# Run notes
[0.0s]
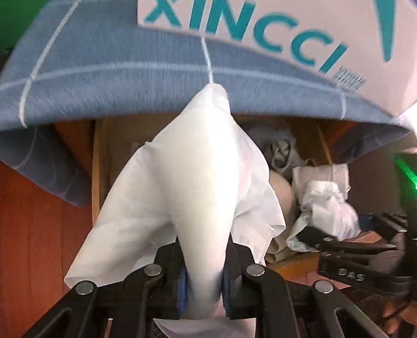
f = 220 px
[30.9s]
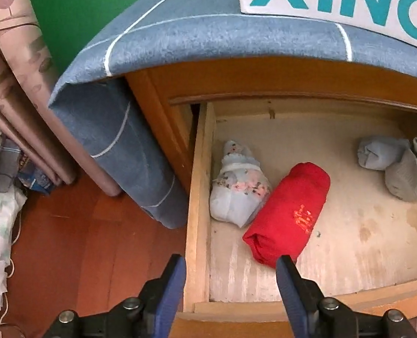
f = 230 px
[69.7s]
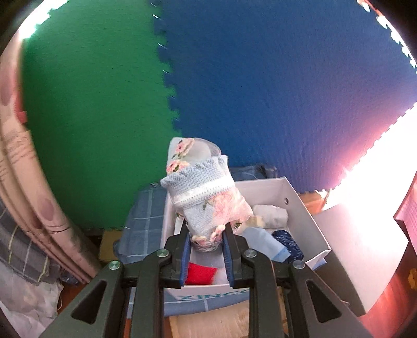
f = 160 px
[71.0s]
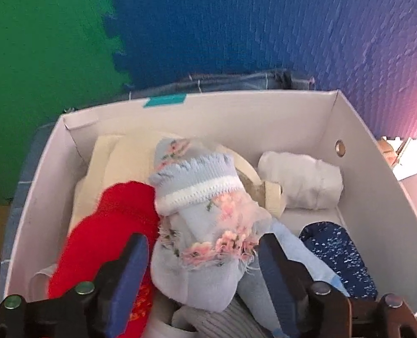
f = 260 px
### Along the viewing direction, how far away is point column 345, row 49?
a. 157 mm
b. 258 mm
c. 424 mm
c. 424 mm

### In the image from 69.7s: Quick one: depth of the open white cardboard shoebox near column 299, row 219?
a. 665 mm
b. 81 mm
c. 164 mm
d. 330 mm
d. 330 mm

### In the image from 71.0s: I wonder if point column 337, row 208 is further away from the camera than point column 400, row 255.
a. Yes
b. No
a. Yes

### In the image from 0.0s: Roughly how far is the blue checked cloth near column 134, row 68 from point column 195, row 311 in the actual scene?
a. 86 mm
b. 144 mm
b. 144 mm

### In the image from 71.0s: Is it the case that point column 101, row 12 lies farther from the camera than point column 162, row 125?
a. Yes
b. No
a. Yes

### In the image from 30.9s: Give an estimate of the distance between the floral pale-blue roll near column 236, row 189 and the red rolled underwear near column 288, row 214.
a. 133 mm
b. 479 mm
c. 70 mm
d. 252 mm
c. 70 mm

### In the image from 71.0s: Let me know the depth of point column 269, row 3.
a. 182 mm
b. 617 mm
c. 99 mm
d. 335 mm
d. 335 mm

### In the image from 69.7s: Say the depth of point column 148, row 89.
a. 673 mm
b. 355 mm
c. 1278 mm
b. 355 mm

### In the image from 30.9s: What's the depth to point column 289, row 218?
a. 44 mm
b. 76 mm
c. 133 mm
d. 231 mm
d. 231 mm

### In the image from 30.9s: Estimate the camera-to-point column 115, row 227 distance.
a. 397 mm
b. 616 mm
b. 616 mm

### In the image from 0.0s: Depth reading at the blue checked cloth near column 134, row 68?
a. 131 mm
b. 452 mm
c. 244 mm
a. 131 mm

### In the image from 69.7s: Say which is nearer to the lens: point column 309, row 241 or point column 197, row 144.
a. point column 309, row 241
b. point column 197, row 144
b. point column 197, row 144

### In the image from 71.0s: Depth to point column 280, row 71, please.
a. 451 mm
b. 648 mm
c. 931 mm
a. 451 mm

